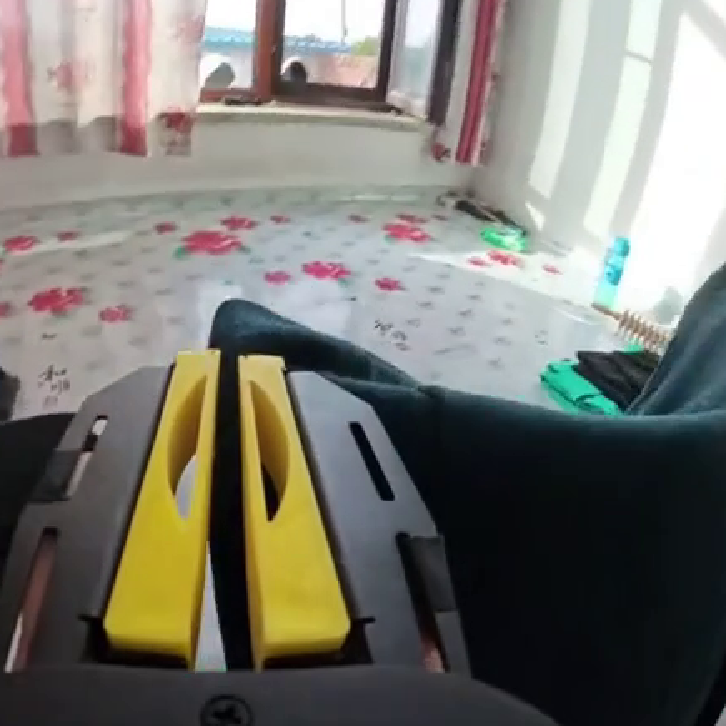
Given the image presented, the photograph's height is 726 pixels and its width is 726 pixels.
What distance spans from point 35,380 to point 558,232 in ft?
6.346

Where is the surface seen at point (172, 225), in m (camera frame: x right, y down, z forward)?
(-0.624, -0.467, 1.430)

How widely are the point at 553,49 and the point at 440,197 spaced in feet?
2.779

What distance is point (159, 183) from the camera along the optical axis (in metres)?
1.509

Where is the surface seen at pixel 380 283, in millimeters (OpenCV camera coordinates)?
(53, -223, 1330)

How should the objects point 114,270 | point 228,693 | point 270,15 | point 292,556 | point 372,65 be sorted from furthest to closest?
point 372,65, point 270,15, point 114,270, point 292,556, point 228,693

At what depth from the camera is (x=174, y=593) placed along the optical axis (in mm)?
60

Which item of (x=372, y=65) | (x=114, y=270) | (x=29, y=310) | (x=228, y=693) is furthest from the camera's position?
(x=372, y=65)

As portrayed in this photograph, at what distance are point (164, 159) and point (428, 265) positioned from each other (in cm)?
99.8

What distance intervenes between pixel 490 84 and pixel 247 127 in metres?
1.040

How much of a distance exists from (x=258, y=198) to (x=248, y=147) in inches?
8.14

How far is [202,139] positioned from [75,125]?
45.6 cm

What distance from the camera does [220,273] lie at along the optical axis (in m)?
1.207

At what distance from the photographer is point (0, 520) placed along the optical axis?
0.438 metres

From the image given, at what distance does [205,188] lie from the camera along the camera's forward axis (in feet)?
5.308

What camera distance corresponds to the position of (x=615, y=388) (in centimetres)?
94.2

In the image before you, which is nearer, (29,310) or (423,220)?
(29,310)

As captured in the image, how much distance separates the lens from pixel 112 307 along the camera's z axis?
0.988 m

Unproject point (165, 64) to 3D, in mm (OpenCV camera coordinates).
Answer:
(-595, -994, 1250)

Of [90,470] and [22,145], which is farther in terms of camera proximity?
[22,145]

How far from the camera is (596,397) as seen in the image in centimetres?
94.7

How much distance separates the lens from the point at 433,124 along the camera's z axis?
5.131ft

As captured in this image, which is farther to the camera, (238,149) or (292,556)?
(238,149)
